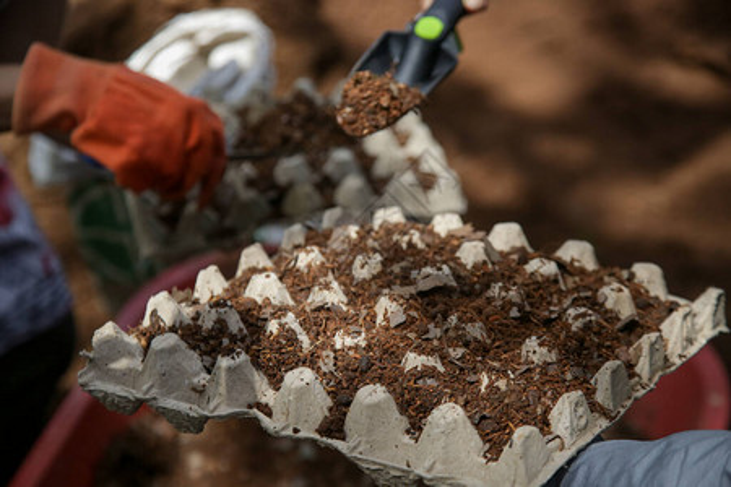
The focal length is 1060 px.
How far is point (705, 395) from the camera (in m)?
0.910
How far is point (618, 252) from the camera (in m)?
1.211
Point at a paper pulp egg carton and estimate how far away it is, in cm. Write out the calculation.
Location: (306, 189)
Edges: (134, 228), (445, 156)
Span in pixels = √((445 − 134)² + (228 − 156)²) = 319 px
Real span ≈ 29.7 cm
Distance = focal length × real span / span in pixels = 1060 × 29.7 / 319 = 98.7 cm
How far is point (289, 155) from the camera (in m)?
0.985
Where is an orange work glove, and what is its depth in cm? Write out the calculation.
Location: (122, 122)
Edges: (21, 75), (223, 169)
Span in pixels = √((223 − 21)² + (169 − 75)²) = 223 px
Real span ≈ 17.3 cm
Distance = focal length × real span / span in pixels = 1060 × 17.3 / 223 = 82.2 cm
